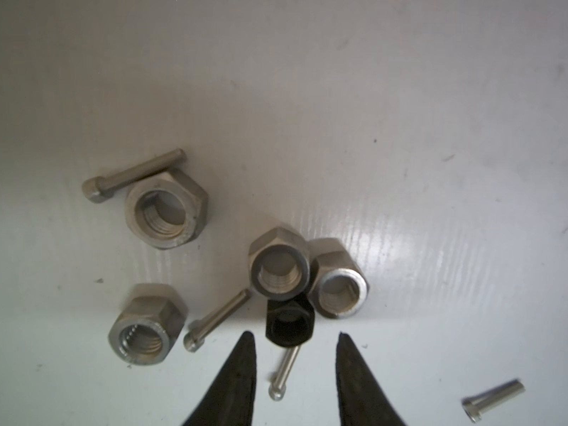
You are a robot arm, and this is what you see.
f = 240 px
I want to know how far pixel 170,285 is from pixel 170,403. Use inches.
around 2.6 inches
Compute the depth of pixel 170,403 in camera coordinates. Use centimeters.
around 12.6 centimeters
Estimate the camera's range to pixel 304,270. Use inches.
around 3.6 inches
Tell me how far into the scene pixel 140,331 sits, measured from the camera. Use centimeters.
around 10.5 centimeters
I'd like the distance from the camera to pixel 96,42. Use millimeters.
around 79 millimeters
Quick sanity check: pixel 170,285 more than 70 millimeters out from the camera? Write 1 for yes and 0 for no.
1
